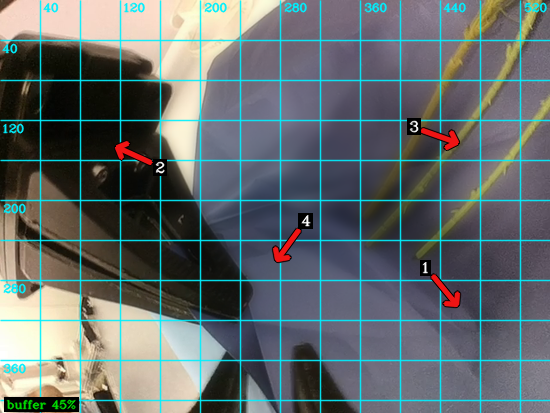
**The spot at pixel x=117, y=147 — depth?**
0.096 meters.

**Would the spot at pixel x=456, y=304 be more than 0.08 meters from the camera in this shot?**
Yes.

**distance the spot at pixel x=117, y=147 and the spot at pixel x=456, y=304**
0.221 meters.

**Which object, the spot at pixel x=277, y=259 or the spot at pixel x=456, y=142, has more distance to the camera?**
The spot at pixel x=277, y=259.

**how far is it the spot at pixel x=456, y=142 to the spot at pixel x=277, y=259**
0.195 meters.

